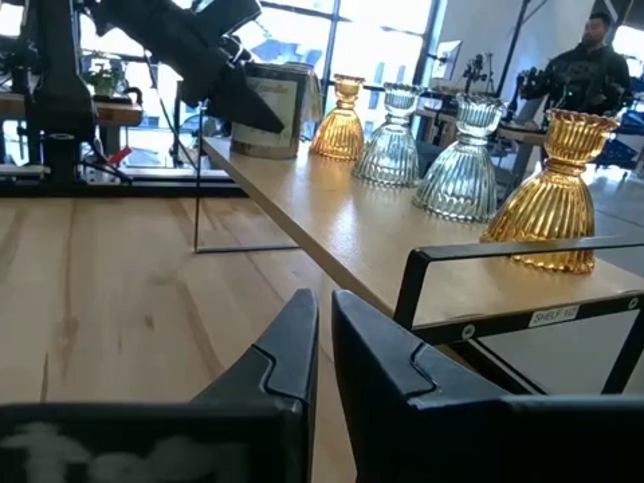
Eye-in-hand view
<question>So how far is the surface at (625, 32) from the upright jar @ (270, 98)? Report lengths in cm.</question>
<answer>494.0</answer>
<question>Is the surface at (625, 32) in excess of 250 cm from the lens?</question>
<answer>yes</answer>
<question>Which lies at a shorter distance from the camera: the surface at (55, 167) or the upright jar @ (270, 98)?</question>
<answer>upright jar @ (270, 98)</answer>
